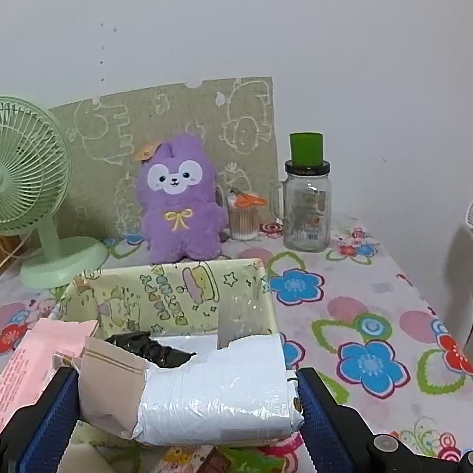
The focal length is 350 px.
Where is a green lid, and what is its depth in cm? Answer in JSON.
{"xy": [306, 147], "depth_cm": 46.7}
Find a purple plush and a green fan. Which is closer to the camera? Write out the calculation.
Purple plush: pixel (184, 220), depth ~ 53.7 cm
Green fan: pixel (2, 162), depth ~ 40.5 cm
Comparison: 40.5 < 53.7
Answer: green fan
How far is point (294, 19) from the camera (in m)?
0.464
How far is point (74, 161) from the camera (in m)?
0.627
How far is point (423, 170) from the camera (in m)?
0.581
